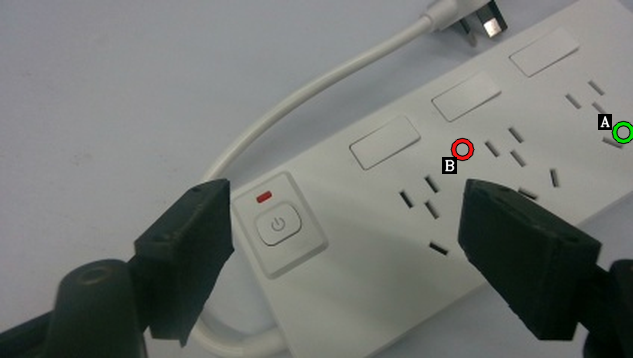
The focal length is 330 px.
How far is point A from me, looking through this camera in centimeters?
14 cm
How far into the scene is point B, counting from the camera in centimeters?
14 cm
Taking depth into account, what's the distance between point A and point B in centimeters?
7 cm
